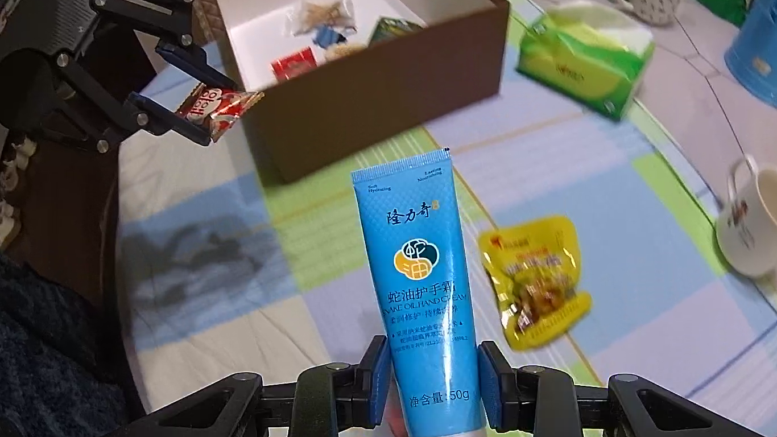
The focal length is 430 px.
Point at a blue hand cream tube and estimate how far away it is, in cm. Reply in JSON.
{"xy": [422, 287], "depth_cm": 14.8}
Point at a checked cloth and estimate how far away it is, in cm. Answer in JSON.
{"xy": [636, 326], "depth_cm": 32.9}
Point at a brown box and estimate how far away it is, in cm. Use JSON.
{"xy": [380, 82], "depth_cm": 34.8}
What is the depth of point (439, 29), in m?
0.331
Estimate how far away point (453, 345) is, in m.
0.137
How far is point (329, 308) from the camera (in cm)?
33.6
